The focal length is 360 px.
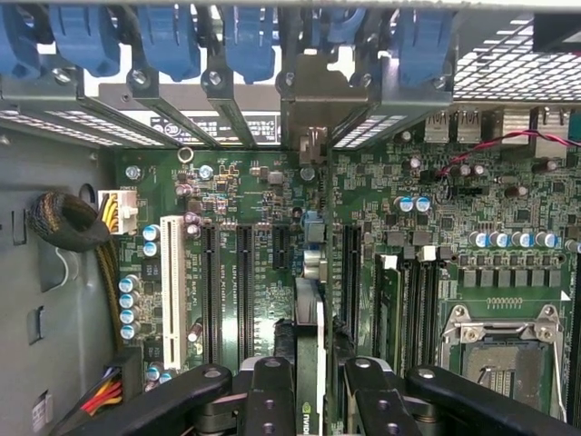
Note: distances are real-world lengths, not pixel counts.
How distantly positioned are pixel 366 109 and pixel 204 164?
0.397 ft

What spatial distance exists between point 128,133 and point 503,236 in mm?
203

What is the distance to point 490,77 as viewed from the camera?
0.138 meters

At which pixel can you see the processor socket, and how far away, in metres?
[504,341], 0.216 metres

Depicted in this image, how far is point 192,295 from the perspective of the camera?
20.9 centimetres

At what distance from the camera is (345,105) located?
10.4 cm

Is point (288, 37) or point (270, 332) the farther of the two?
point (270, 332)

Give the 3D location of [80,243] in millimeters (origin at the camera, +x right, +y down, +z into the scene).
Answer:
(-89, 9, 150)

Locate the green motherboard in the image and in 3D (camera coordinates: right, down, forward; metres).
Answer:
[255,201], at (-0.020, -0.012, 0.207)

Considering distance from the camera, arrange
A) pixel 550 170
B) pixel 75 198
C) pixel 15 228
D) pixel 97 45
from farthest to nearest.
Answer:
pixel 550 170 → pixel 75 198 → pixel 15 228 → pixel 97 45

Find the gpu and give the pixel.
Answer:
[309,313]

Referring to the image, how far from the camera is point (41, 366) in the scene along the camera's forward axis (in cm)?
15.3

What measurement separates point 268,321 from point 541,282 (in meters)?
0.162

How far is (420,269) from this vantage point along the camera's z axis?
0.206m

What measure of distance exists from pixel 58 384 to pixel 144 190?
0.105m

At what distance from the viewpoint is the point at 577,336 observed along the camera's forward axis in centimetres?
21.7

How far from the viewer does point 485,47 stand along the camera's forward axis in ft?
0.356

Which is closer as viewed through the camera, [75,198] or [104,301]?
[75,198]

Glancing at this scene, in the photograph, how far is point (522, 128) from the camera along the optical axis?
0.590 feet

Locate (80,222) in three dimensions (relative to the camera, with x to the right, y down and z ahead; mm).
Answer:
(-92, 0, 155)
